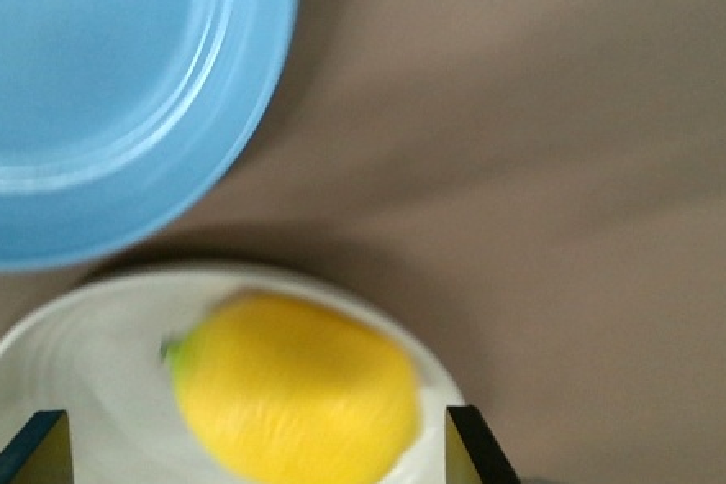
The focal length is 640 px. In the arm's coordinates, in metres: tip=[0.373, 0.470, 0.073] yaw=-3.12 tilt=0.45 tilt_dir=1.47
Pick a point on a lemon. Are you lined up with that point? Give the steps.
Lemon: at (294, 391)
Spot straight below the gripper: (280, 247)
Gap right in the image ≈ 0.006 m
Gap up in the image ≈ -0.032 m
Image right, in the arm's axes = (cos(yaw), sin(yaw)) = (cos(-3.12), sin(-3.12)) = (-1.000, -0.022)
Image up, in the arm's axes = (-sin(yaw), cos(yaw)) = (0.022, -1.000)
Move = gap right * image right + gap up * image up = 0.006 * (-1.000, -0.022) + (-0.032) * (0.022, -1.000) = (-0.007, 0.032) m
Goal = tip + move = (0.373, 0.470) + (-0.007, 0.032) = (0.366, 0.502) m
Distance to move = sqrt((-0.007)^2 + 0.032^2) = 0.033 m
Lined up (within 0.02 m)? 0.033 >= 0.02, so no
